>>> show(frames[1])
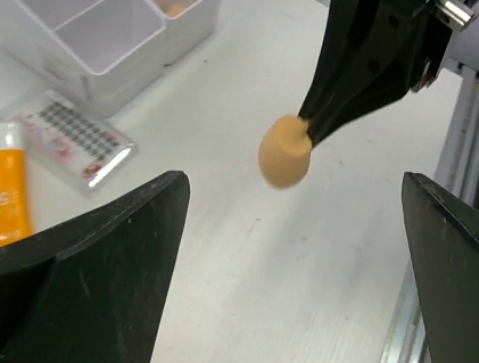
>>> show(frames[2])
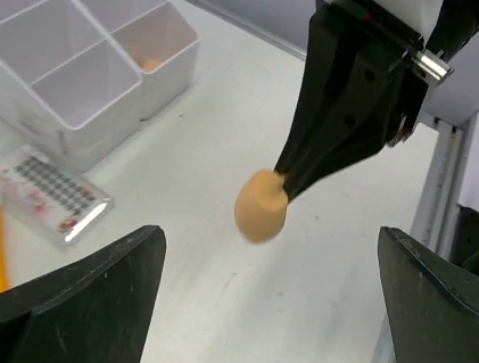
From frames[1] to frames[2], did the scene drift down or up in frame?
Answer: down
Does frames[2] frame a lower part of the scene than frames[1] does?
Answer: no
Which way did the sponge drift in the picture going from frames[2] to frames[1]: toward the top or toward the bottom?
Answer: toward the top
